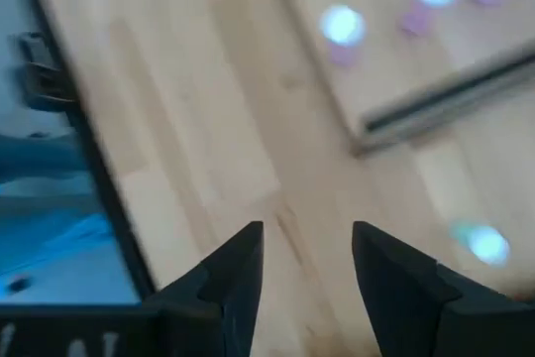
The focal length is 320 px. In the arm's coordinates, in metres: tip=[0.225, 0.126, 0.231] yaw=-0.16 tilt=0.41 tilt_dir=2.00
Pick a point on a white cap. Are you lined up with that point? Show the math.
White cap: at (342, 25)
Where the gripper would land: (348, 190)
Gap right in the image ≈ 0.000 m
Gap up in the image ≈ 0.127 m
Image right, in the arm's axes = (cos(yaw), sin(yaw)) = (cos(-0.16), sin(-0.16)) = (0.987, -0.159)
Image up, in the arm's axes = (-sin(yaw), cos(yaw)) = (0.159, 0.987)
Move = gap right × image right + gap up × image up = 0.000 × (0.987, -0.159) + 0.127 × (0.159, 0.987) = (0.020, 0.125) m
Target = tip + move = (0.225, 0.126) + (0.020, 0.125) = (0.245, 0.251) m
Length of the move = √(0.020² + 0.125²) = 0.127 m
Lined up (within 0.02 m)? 0.127 ≥ 0.02, so no
